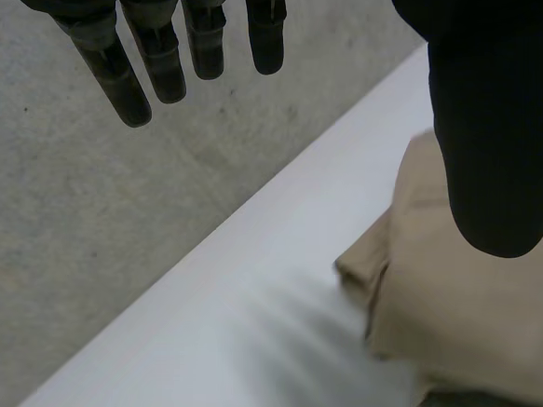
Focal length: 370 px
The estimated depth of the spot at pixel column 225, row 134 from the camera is 25.5 in.
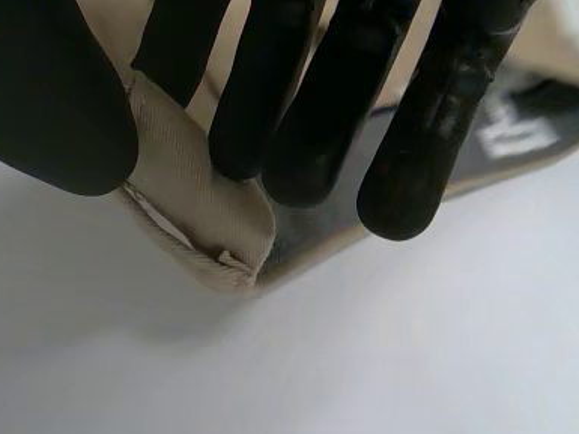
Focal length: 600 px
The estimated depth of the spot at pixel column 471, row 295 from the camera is 11.3 in.
